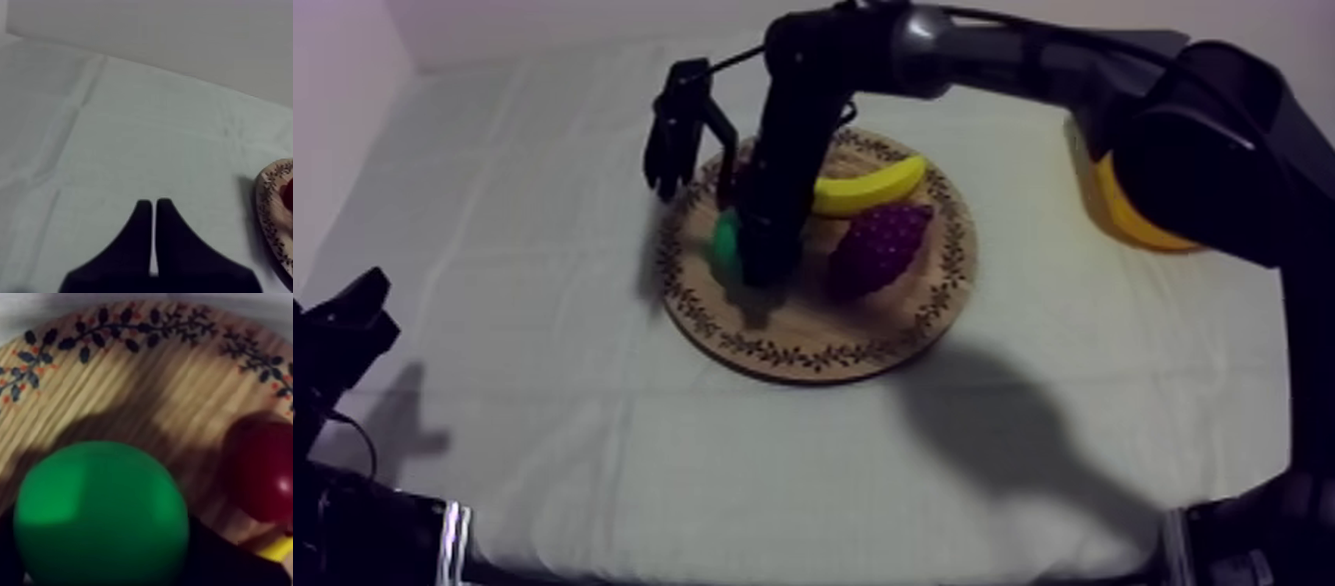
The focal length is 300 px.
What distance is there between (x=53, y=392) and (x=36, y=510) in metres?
0.066

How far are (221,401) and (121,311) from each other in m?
0.063

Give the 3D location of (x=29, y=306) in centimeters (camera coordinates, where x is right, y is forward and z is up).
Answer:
(-5.6, 13.1, 6.6)

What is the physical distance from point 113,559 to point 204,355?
3.89 inches

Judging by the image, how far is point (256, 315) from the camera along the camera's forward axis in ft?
0.462

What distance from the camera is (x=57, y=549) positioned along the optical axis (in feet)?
0.273

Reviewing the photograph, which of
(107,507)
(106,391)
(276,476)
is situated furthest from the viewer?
(106,391)

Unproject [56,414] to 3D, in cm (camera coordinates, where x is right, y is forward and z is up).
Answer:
(-4.1, 13.5, 1.2)

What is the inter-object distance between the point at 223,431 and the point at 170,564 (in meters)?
0.077

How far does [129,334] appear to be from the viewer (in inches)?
5.25

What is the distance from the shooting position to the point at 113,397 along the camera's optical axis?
137 mm

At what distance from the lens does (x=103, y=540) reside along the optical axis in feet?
0.272

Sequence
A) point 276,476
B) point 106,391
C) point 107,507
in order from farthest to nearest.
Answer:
point 106,391 > point 276,476 > point 107,507

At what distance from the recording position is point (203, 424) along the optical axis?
0.143m

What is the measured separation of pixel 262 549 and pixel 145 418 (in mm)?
97

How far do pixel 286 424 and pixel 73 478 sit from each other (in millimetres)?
92

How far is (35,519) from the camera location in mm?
85

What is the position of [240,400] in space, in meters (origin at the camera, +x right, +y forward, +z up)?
(0.046, 0.143, 0.019)

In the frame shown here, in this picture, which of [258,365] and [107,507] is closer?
[107,507]

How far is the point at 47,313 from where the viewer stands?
0.132 meters

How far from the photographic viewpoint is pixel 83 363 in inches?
5.25

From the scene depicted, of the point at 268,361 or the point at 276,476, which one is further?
the point at 268,361
